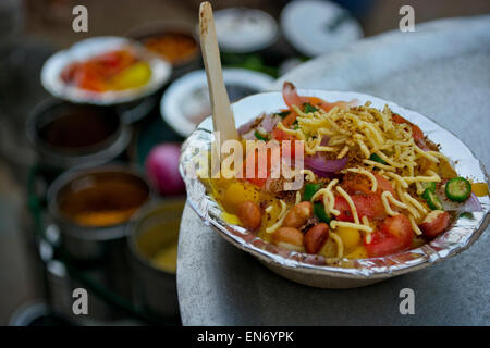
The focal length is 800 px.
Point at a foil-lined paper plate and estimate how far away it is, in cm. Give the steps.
Location: (95, 50)
Opposite edges: (41, 73), (171, 71)
Size in pixels = sqrt((171 - 41)^2 + (73 - 71)^2) = 130 px
Real size ≈ 13.8 cm
Depth = focal length * real size / size in pixels = 800 * 13.8 / 130 = 84.9 cm
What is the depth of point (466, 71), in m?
0.584
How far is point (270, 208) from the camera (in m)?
0.452
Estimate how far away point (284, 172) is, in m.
0.458
